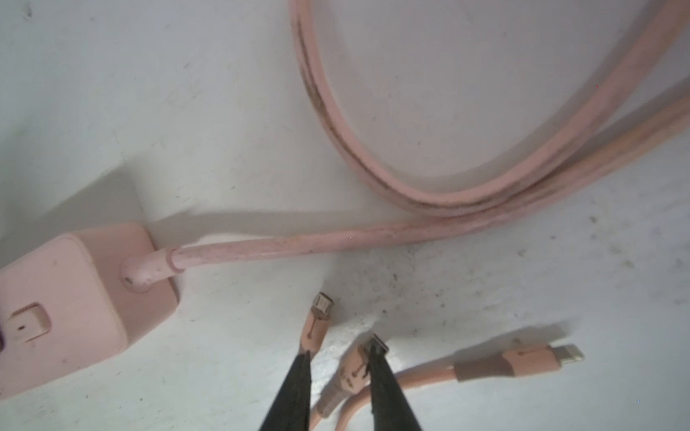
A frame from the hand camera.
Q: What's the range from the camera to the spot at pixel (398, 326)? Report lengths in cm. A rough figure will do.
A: Close to 11 cm.
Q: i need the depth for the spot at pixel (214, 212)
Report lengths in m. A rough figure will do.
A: Maybe 0.11 m.
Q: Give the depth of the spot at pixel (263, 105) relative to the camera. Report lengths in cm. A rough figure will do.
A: It's 10 cm away.
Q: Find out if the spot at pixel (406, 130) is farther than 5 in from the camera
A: nope
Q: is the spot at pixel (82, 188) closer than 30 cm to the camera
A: yep
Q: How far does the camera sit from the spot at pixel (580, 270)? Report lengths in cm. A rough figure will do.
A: Roughly 9 cm from the viewpoint.
